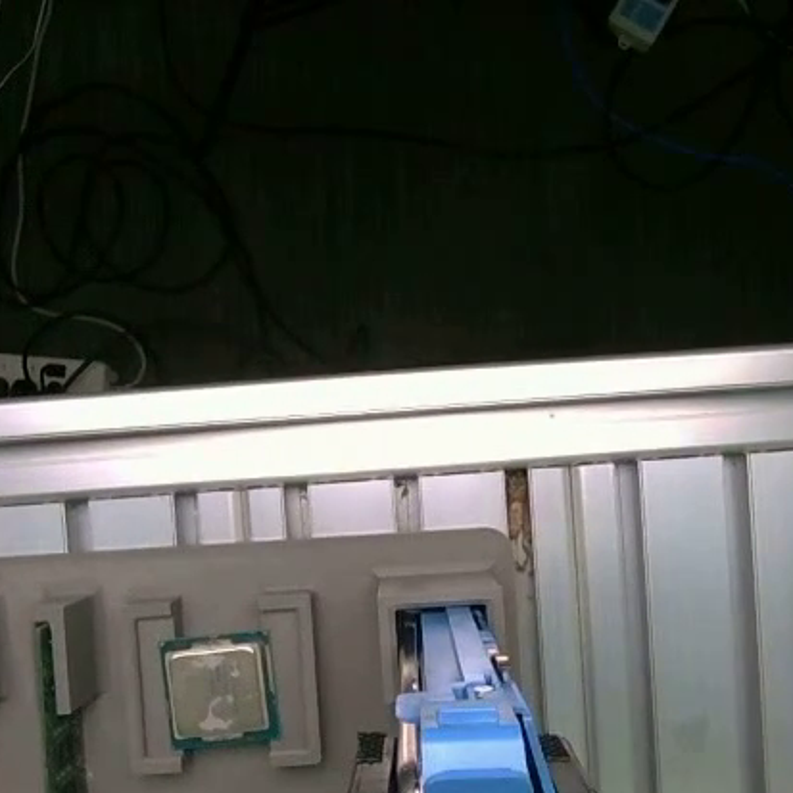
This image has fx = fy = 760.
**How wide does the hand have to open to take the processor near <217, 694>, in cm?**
3.7 cm.

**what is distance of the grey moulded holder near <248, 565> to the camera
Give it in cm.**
26.7 cm.

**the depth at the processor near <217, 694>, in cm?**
25.5 cm.

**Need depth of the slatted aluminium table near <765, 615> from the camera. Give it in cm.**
27.7 cm.

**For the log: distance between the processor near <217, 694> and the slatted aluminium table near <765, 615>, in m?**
0.197 m.

